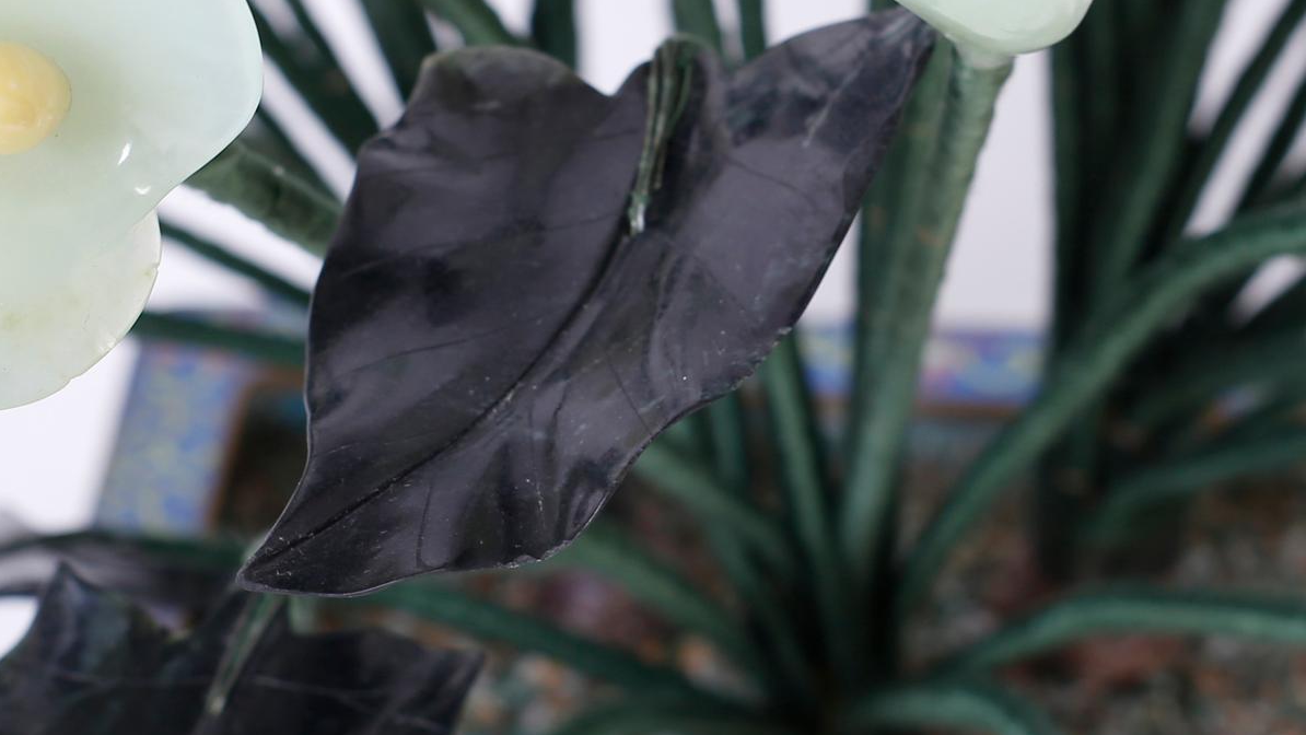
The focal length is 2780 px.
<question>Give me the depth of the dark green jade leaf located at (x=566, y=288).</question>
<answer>31.0 cm</answer>
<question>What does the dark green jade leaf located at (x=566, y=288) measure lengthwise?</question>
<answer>9.5 cm</answer>
